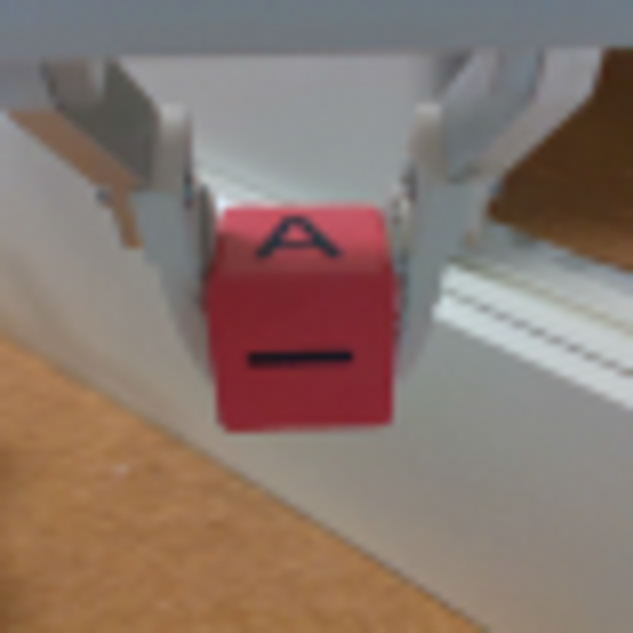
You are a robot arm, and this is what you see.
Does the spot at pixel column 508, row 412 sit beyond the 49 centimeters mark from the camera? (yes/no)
No
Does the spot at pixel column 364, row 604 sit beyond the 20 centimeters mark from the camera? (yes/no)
Yes
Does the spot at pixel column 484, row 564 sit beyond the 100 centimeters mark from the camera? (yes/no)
No
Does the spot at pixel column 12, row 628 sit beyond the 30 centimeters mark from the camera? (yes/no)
Yes
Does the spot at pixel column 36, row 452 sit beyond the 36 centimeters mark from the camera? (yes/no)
Yes
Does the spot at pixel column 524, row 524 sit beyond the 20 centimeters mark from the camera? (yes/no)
Yes
